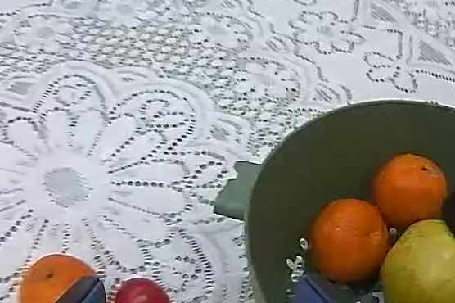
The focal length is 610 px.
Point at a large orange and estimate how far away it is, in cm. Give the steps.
Location: (349, 233)
Edge pixels: (308, 240), (388, 240)
Size in pixels = 388 - 308 = 80 px
Real size ≈ 4.5 cm
Distance from the camera = focal length * real size / size in pixels = 610 * 4.5 / 80 = 34.3 cm
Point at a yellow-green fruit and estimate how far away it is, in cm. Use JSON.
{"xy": [434, 274], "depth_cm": 28.9}
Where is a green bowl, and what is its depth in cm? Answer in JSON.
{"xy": [330, 160], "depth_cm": 33.7}
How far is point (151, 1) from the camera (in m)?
0.56
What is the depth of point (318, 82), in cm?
48.4
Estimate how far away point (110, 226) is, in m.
0.37
